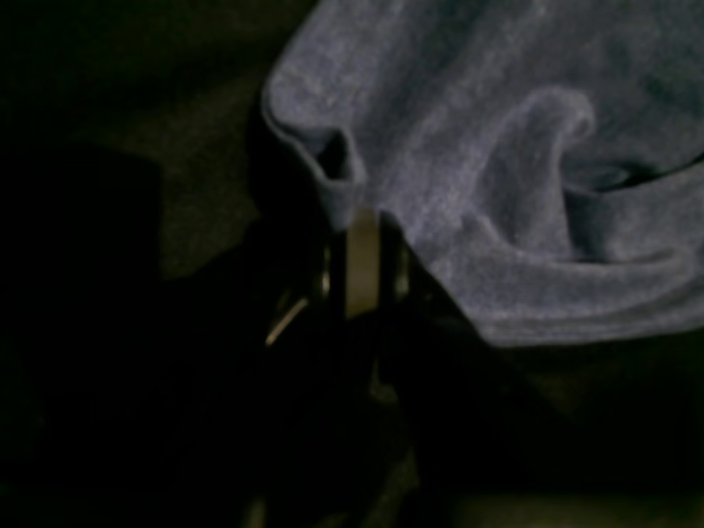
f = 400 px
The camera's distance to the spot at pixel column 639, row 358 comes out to fifteen centimetres.
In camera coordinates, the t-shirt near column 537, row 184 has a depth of twelve centimetres.
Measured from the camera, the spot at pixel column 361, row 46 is eleven centimetres away.
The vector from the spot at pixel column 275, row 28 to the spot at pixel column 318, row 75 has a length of two centimetres.
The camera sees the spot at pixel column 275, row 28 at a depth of eleven centimetres.
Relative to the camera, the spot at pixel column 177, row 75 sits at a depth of ten centimetres.
